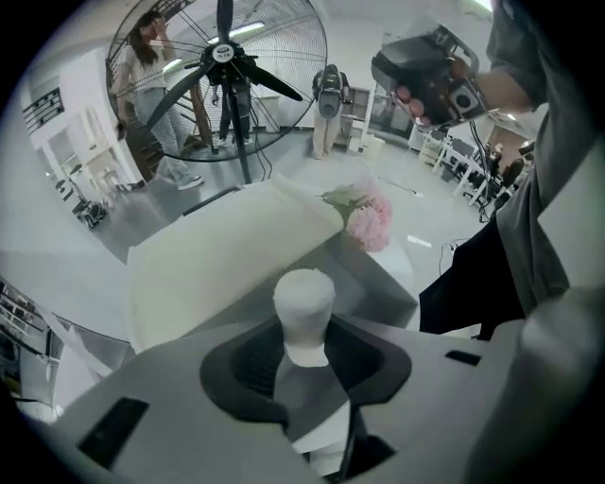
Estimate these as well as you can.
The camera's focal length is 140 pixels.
The camera sees the raised cream lid seen at (x=216, y=261) at a depth of 5 inches.
In camera coordinates, the box seen at (x=384, y=280) has a depth of 6 inches.
A string stretched from the flower seen at (x=370, y=222) to the box seen at (x=384, y=280) would measure 3 inches.
A string stretched from the spot at (x=222, y=309) to the raised cream lid seen at (x=216, y=261) would measure 2 inches.
Of the spot at (x=415, y=192) and the flower seen at (x=370, y=222), the lower depth value goes to the flower seen at (x=370, y=222).
The depth of the spot at (x=412, y=182) exceeds that of the spot at (x=294, y=354) by 64 inches.
Relative to the camera, the spot at (x=222, y=309) sits at a depth of 4 inches.
Measured from the camera, the farther of the spot at (x=245, y=231) and the spot at (x=399, y=160) is the spot at (x=399, y=160).
